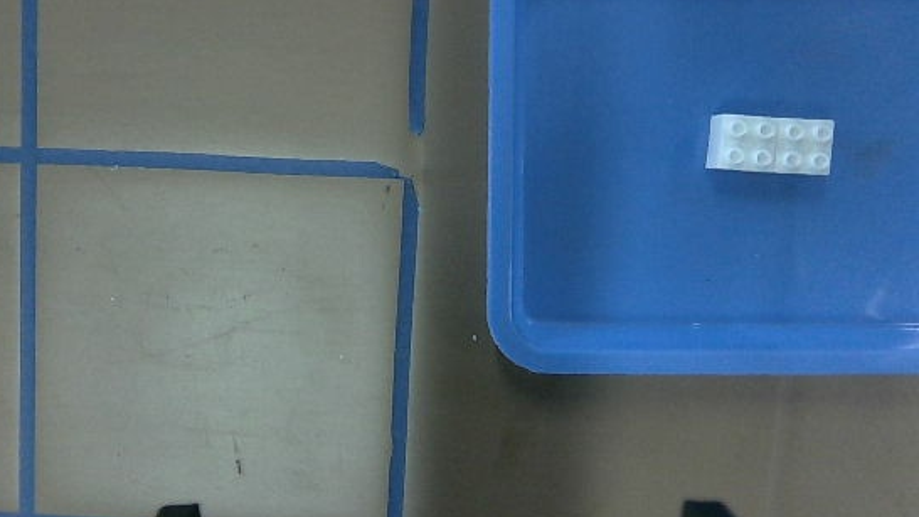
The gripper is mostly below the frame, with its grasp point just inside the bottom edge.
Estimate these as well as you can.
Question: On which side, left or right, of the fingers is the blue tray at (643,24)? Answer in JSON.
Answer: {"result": "right"}

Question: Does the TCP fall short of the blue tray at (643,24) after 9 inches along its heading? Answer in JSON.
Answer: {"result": true}

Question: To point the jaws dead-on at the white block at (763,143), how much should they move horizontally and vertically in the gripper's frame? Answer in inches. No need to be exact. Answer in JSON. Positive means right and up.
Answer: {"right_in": 8, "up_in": 3}

